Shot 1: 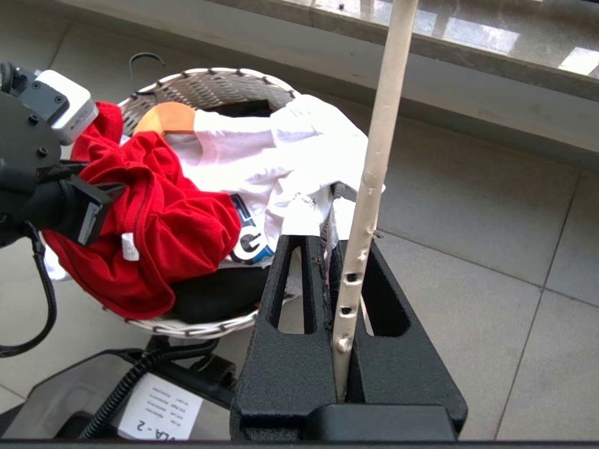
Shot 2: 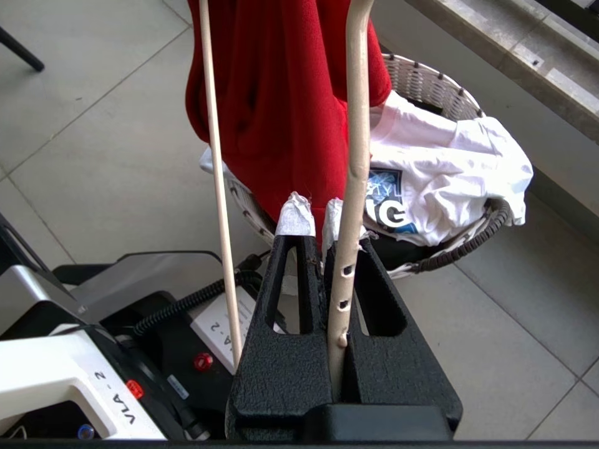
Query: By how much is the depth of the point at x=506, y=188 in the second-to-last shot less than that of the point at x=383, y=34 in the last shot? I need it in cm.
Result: 12.1 cm.
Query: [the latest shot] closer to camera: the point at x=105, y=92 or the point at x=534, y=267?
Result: The point at x=534, y=267.
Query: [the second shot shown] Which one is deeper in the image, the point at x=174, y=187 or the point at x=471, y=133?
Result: The point at x=174, y=187.
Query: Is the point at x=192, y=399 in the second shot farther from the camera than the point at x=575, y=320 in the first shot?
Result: No.
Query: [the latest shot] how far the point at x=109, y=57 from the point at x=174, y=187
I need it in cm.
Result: 42.5 cm.
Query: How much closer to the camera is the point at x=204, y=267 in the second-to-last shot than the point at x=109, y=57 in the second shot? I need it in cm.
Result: 60.0 cm.
